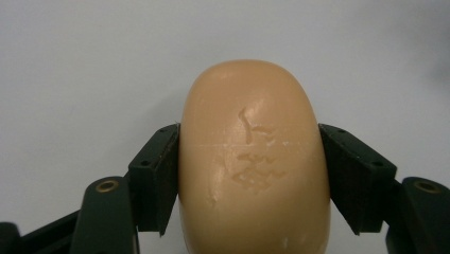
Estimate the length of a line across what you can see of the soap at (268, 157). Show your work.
Real size ≈ 5.3 cm
Opposite edges: (178, 157), (324, 157)
Size in the image = 324 − 178 = 146 px
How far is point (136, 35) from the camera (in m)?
0.199
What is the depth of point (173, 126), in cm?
9.8
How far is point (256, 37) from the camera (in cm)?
19.6
